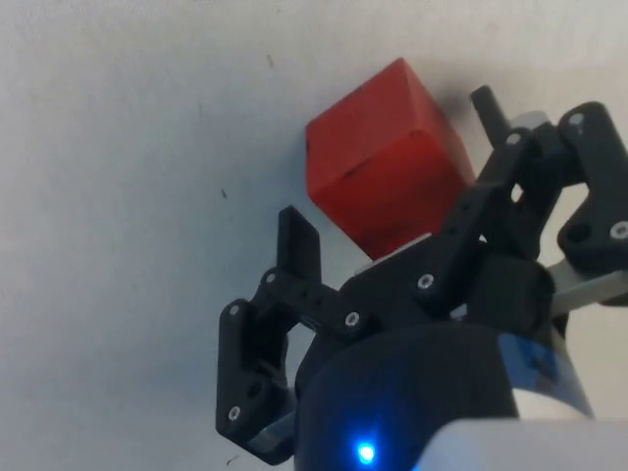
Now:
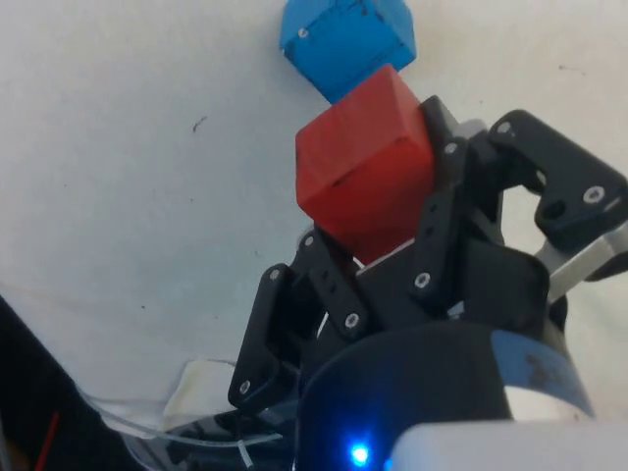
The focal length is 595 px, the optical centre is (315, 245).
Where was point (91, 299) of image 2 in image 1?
out of view
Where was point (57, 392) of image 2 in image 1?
out of view
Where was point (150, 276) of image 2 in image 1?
out of view
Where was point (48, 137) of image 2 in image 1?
out of view
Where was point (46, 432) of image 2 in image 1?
out of view
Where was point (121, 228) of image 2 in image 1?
out of view
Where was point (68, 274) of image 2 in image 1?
out of view
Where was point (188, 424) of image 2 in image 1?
out of view
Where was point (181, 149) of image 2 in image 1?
out of view
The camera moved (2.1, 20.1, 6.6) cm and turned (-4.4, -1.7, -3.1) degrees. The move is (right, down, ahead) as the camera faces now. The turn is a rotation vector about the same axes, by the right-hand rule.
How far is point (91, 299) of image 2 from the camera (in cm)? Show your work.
Same point in image 1: out of view, so can't triangulate
Depth ≈ 53.2 cm
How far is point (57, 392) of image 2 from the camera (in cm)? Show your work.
Same point in image 1: out of view, so can't triangulate
Depth ≈ 93.3 cm
